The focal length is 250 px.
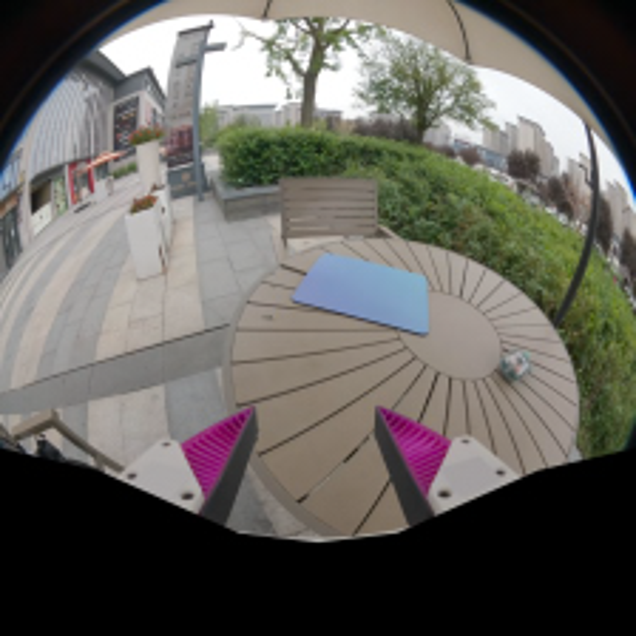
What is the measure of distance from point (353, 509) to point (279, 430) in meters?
0.131

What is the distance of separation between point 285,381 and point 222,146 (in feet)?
11.699

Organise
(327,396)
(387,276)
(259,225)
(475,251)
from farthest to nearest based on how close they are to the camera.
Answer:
1. (259,225)
2. (475,251)
3. (387,276)
4. (327,396)

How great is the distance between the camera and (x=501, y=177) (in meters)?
3.733

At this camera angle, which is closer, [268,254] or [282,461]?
[282,461]

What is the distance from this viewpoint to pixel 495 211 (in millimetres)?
1737

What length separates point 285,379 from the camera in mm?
335

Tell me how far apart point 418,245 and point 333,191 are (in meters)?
0.554

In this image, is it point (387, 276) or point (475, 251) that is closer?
point (387, 276)

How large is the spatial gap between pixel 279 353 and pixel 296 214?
85.7cm

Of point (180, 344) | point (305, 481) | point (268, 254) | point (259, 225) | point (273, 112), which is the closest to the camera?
point (305, 481)

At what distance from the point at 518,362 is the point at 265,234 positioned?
2.550 metres

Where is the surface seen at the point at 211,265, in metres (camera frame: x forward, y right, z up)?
(1.991, -0.927, 0.448)

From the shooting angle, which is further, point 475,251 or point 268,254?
point 268,254

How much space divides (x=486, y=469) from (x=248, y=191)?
327.4 centimetres

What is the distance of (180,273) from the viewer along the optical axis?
6.190 ft

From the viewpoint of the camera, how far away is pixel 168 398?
3.478 ft

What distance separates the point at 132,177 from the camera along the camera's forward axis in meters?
4.457

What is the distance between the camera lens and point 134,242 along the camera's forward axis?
158.3cm

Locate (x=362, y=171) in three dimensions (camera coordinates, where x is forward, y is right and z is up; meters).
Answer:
(2.533, 0.513, 1.706)

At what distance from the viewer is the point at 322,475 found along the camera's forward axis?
0.771ft

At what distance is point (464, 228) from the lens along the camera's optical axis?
1.745 metres

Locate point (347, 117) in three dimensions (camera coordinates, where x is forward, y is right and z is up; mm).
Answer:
(4375, 691, 4671)
